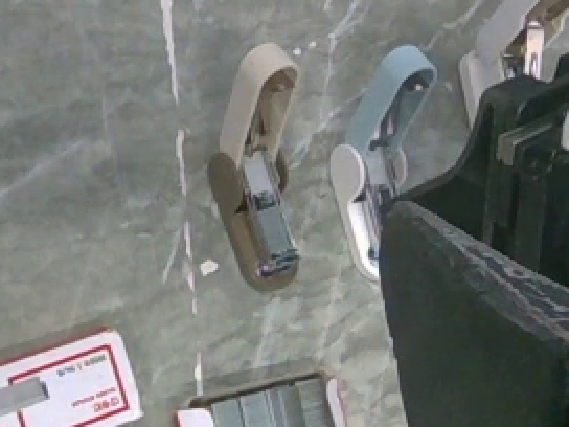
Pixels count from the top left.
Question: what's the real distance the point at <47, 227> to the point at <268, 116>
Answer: 4.2 inches.

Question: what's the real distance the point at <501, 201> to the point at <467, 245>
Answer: 8.4 inches.

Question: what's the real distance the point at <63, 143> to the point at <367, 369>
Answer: 6.9 inches.

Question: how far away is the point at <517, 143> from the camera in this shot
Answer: 11.9 inches.

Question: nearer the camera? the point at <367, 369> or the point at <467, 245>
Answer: The point at <467, 245>.

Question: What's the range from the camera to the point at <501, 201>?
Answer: 13.0 inches.

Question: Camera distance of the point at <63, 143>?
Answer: 15.2 inches.

